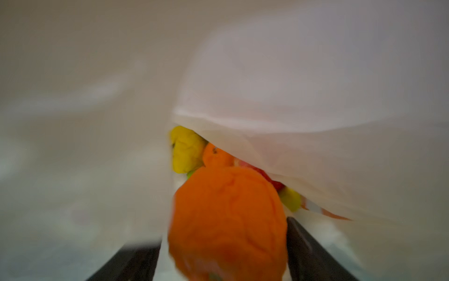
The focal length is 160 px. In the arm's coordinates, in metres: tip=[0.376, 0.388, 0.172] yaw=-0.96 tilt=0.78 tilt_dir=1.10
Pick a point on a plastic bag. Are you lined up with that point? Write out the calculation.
Plastic bag: pixel (314, 89)
Going straight down, the gripper lands at: (221, 226)
Offset right in the image ≈ 0.078 m
Offset up in the image ≈ 0.139 m
Image right, in the arm's axes = (cos(yaw), sin(yaw)) = (cos(-0.96), sin(-0.96)) = (0.574, -0.819)
Image up, in the arm's axes = (-sin(yaw), cos(yaw)) = (0.819, 0.574)
Move = offset right × image right + offset up × image up = 0.078 × (0.574, -0.819) + 0.139 × (0.819, 0.574) = (0.159, 0.016) m
Target = tip + move = (0.376, 0.388) + (0.159, 0.016) = (0.535, 0.404) m
Length of the move = √(0.159² + 0.016²) = 0.160 m
Lined up (within 0.02 m)? 0.160 ≥ 0.02, so no
